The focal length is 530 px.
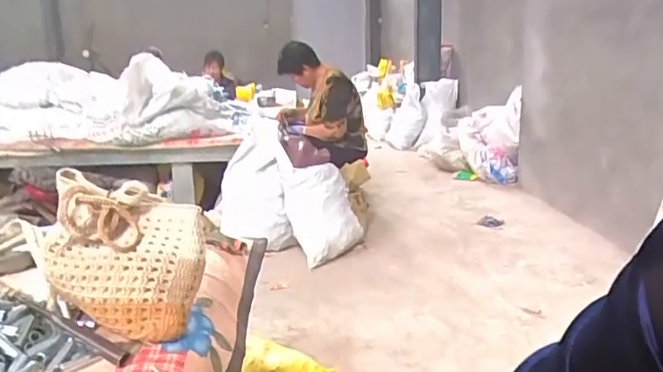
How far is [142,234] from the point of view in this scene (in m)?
0.631

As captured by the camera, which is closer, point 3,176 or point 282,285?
point 282,285

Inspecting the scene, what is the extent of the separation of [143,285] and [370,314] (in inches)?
52.24

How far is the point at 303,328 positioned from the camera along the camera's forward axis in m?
1.717

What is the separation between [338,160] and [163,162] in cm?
94.0

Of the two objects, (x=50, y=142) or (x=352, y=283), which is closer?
(x=352, y=283)

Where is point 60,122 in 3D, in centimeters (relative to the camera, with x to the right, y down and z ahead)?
(-131.5, -30.8, 258.7)

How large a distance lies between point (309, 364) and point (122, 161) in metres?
1.545

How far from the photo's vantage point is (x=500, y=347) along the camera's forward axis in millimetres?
1682

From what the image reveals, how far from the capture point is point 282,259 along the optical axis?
224.4 cm

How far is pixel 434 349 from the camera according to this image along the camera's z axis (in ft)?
5.468

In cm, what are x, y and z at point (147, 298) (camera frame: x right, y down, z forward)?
(-20.8, 12.7, 60.1)

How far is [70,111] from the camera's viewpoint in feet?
8.388

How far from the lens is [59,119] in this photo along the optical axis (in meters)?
2.581

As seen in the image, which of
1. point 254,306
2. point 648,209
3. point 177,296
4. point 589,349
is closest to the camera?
point 589,349

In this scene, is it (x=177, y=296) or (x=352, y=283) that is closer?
(x=177, y=296)

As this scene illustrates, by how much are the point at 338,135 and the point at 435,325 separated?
4.649ft

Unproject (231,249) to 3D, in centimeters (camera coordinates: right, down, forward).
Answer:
(-17.5, 11.1, 93.0)

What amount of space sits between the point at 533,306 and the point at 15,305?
68.06 inches

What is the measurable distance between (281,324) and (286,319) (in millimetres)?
24

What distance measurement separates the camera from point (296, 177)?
2270 millimetres

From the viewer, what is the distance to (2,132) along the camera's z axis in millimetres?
2440

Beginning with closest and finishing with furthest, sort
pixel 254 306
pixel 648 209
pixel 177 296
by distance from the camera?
1. pixel 177 296
2. pixel 254 306
3. pixel 648 209
